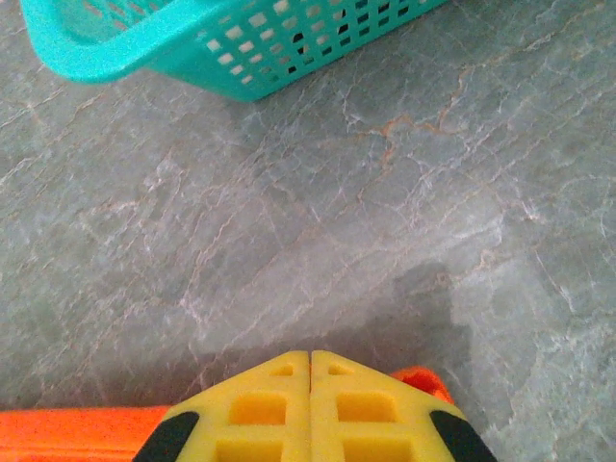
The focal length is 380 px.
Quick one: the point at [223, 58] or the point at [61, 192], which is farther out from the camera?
The point at [61, 192] is further.
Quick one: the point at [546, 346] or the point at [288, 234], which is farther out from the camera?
The point at [288, 234] is further.
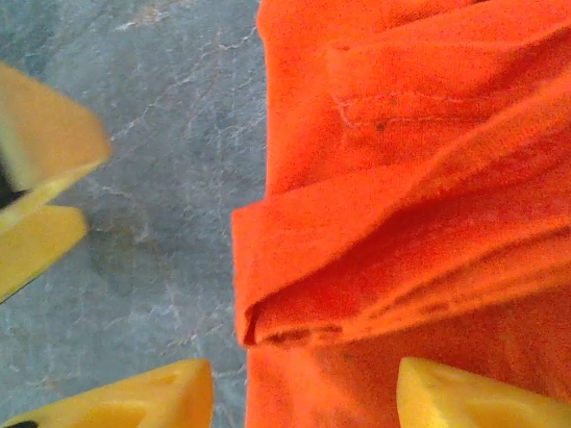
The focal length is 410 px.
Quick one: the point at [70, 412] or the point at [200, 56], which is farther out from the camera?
The point at [200, 56] is further.
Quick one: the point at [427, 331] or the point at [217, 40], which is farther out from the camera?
The point at [217, 40] is further.
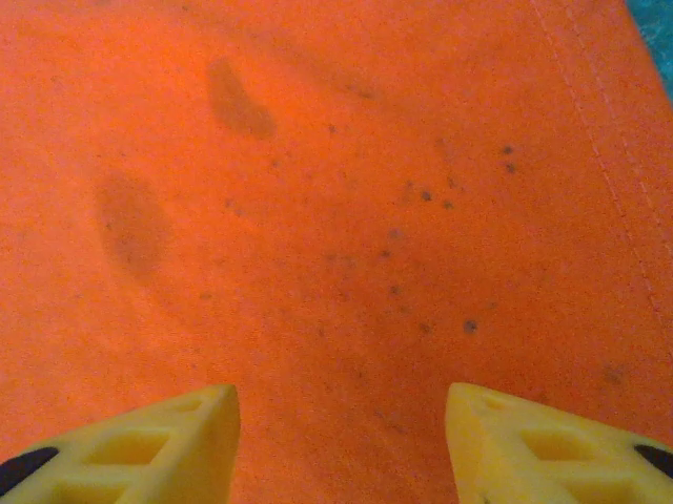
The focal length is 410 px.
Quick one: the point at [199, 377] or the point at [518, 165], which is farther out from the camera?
The point at [199, 377] is further.
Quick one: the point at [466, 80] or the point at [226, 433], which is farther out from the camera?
The point at [466, 80] is further.
